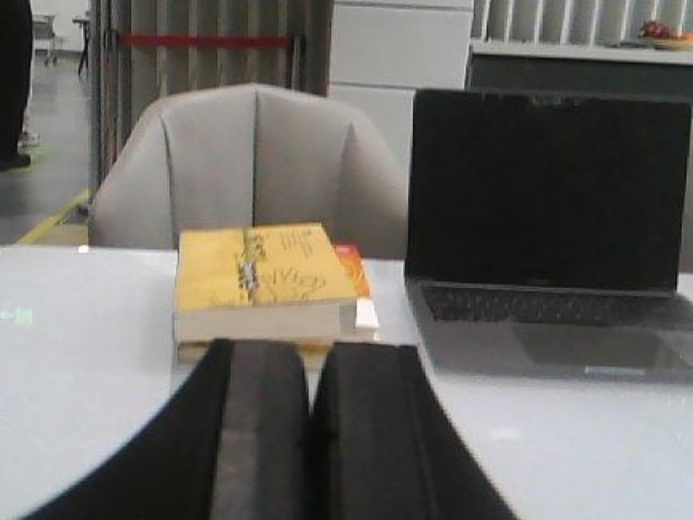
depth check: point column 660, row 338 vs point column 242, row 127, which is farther point column 242, row 127
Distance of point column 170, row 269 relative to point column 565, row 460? 49.1 centimetres
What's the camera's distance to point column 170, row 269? 87.6 centimetres
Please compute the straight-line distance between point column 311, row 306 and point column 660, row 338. 34.5 centimetres
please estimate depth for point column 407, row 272 86.7 centimetres
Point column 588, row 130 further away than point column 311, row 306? yes
